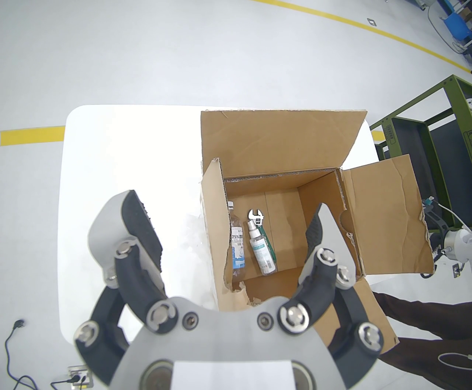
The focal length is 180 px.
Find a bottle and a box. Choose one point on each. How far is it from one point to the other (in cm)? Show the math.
Bottle: pixel (258, 241), depth ≈ 44.6 cm
Box: pixel (277, 163), depth ≈ 33.1 cm
Gap in the image plane ≈ 17.8 cm
Depth gap = 44.6 - 33.1 = 11.5 cm
Straight-line distance = √(gap in the image plane² + depth gap²) = √(17.8² + 11.5²) = 21.2 cm
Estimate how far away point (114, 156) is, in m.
0.45
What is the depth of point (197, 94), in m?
1.25
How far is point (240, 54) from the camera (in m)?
1.41
